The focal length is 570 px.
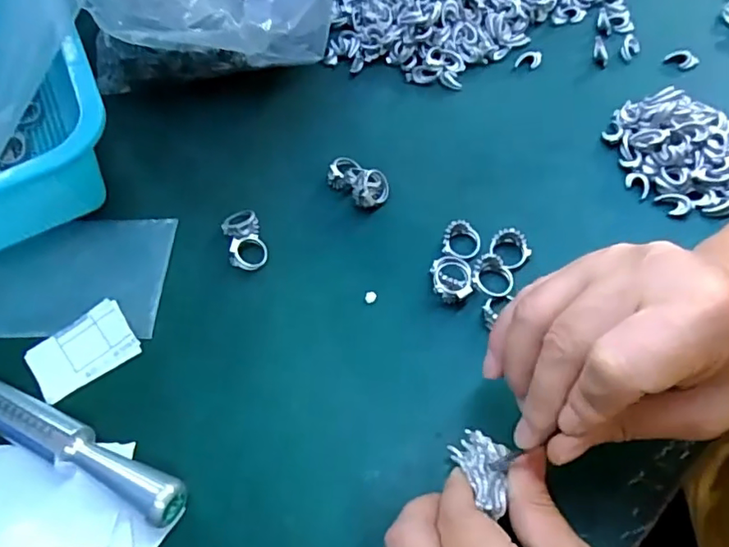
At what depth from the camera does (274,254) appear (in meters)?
0.34

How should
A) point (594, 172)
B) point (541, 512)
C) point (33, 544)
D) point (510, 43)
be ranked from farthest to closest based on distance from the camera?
1. point (510, 43)
2. point (594, 172)
3. point (33, 544)
4. point (541, 512)

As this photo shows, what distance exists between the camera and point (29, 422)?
0.900 ft

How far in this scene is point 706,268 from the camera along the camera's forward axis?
189 mm

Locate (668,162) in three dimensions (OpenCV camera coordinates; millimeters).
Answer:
(179, -65, 334)

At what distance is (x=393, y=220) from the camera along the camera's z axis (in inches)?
13.55

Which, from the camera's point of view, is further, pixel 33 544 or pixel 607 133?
pixel 607 133

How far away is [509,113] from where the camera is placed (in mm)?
380

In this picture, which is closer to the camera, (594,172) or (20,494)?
(20,494)

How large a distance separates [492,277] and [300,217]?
122 mm

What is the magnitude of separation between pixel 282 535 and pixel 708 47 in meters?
0.41

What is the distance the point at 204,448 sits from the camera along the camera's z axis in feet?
0.92

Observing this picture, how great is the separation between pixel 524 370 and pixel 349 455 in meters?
0.10

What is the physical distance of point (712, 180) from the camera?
327 mm

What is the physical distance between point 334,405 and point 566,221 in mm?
175

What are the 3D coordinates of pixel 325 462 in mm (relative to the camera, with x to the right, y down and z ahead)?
(-19, 92, 275)

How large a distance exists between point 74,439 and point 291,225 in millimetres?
163

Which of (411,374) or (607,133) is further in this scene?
(607,133)

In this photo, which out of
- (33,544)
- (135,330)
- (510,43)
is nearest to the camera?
(33,544)

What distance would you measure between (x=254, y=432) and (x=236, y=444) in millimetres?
10

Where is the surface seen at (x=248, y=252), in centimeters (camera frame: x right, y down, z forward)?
(-6.8, -1.2, 33.4)

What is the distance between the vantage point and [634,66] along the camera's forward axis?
15.33 inches

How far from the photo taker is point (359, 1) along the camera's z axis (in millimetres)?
432
